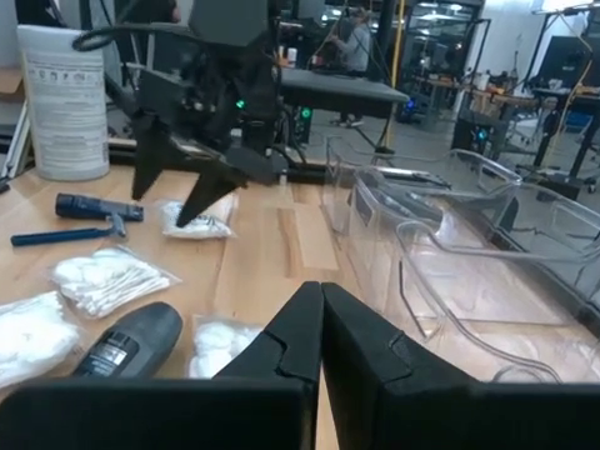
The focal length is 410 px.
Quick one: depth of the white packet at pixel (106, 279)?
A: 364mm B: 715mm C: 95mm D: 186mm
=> A
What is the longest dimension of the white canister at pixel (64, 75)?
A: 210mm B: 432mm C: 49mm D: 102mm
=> A
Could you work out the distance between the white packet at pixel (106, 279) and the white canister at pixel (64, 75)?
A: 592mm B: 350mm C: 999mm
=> B
